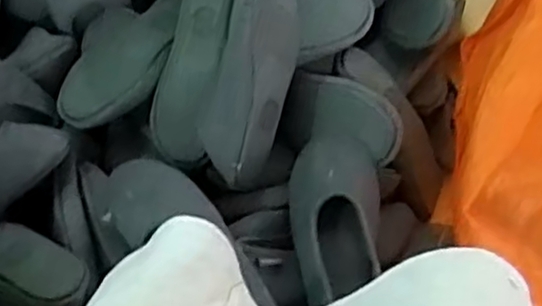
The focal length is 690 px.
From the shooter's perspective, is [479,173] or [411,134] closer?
[479,173]

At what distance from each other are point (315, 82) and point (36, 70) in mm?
342

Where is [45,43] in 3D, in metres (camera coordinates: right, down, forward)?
(-0.280, -0.135, 0.842)

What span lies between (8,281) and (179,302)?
10.38 inches

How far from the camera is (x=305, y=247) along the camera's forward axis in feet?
2.39

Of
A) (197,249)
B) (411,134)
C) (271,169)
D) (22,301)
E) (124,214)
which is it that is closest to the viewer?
(197,249)

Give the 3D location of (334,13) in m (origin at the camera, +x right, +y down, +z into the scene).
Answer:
(0.075, -0.165, 0.821)

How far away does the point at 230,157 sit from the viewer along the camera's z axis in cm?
73.4

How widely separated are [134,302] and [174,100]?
1.228 feet

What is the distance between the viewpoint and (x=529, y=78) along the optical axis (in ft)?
2.40

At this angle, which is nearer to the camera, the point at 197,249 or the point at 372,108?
the point at 197,249

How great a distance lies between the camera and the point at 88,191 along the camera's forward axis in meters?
0.76

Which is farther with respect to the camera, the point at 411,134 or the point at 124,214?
the point at 411,134

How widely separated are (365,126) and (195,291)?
1.157 feet

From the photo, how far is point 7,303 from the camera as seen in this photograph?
2.087 feet

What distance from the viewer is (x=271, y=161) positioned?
80.5 centimetres

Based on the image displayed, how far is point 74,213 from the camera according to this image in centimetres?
75.7

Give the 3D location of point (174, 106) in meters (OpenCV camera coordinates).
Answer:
(-0.111, -0.053, 0.786)

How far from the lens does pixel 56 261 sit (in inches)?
26.81

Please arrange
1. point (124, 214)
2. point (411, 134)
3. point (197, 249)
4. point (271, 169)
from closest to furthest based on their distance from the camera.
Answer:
point (197, 249) → point (124, 214) → point (271, 169) → point (411, 134)

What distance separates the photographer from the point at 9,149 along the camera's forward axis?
71.9 centimetres

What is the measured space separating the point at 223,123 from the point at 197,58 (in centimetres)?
9.1

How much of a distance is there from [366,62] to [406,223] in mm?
199
